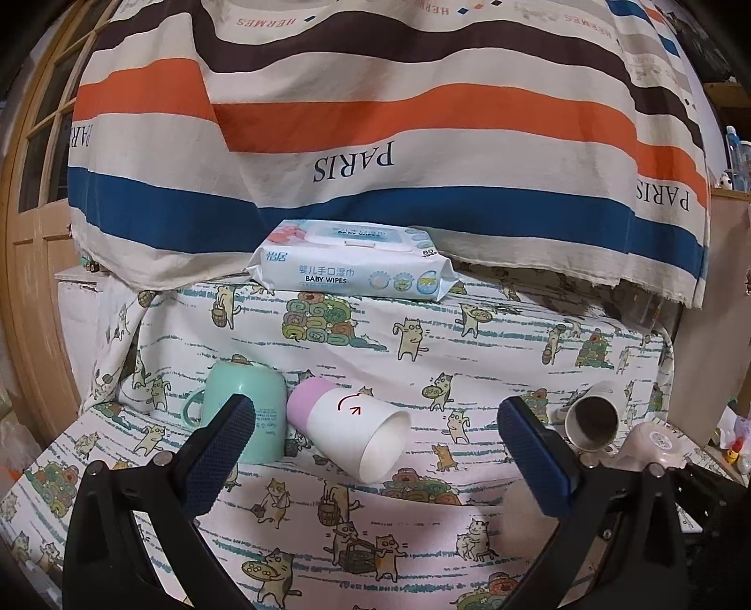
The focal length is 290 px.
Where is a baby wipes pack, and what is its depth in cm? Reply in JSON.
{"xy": [352, 272], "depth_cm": 27.6}
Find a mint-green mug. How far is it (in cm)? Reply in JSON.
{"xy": [249, 383], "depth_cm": 24.2}
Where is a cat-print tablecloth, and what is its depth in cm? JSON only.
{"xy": [423, 540], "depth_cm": 17.6}
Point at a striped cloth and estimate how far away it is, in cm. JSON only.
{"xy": [376, 141], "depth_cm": 32.0}
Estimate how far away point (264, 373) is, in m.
0.26
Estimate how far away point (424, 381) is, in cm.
32.6
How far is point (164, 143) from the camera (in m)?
0.19
